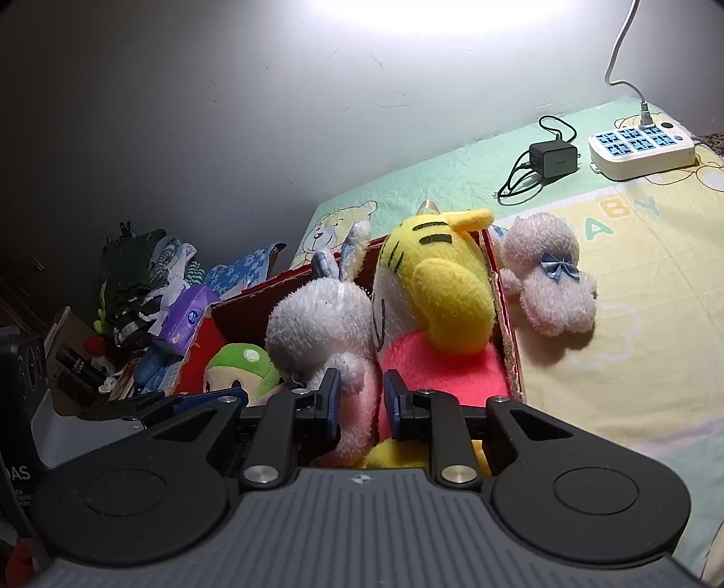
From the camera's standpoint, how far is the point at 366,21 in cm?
44.7

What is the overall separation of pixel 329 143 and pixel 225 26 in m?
0.339

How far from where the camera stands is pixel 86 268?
1.033m

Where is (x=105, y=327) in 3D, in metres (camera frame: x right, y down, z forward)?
(-0.783, 0.104, 0.801)

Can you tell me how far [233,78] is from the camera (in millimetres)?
541

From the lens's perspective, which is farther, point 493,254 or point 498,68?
point 498,68

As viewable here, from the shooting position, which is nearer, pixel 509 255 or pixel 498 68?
pixel 509 255

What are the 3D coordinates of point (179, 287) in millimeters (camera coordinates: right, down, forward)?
(-399, -12, 659)

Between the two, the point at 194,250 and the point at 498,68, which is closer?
the point at 498,68

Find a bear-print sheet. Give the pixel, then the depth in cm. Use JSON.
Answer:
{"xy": [634, 253], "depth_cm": 26.6}

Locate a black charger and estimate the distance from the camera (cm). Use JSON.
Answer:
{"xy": [554, 156], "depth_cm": 37.7}

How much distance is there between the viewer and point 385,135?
61.1 cm

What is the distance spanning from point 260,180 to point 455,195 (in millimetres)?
448

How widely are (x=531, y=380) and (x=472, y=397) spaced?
0.160 m

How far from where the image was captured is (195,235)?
2.800 ft

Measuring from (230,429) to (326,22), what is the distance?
638 millimetres

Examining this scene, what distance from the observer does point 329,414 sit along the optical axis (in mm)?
94

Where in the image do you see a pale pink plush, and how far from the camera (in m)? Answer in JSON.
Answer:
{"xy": [548, 281], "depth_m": 0.255}

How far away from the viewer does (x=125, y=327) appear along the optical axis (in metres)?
0.676

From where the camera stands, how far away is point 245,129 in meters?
0.625

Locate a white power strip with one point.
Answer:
[643, 147]
